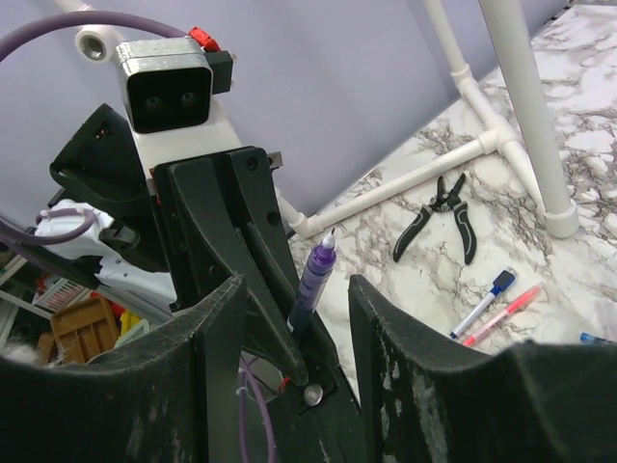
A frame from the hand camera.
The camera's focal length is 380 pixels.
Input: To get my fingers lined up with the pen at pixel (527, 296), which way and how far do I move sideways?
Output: Right by 253 millimetres.
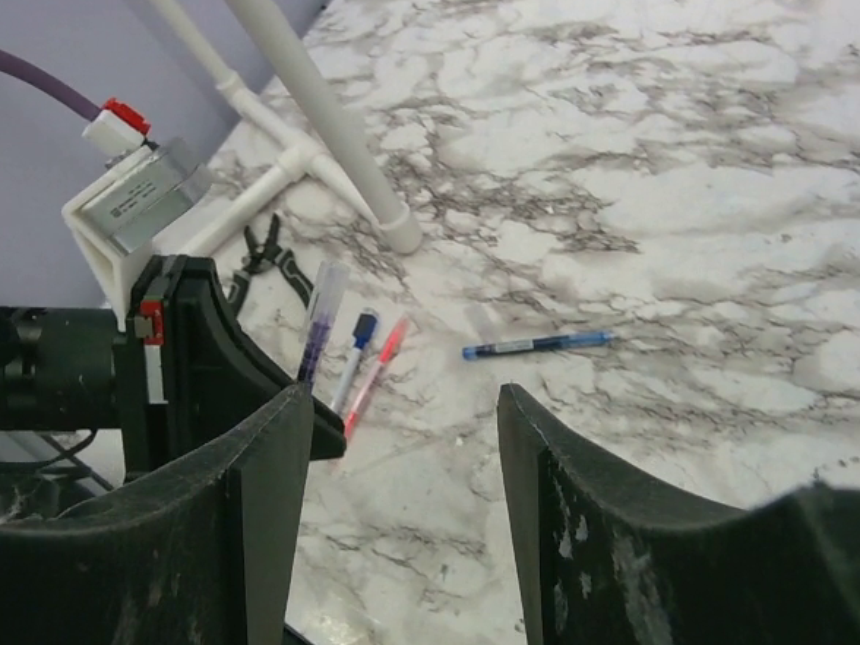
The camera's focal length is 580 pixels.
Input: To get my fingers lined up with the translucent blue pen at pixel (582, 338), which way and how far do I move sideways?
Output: Right by 127 millimetres.
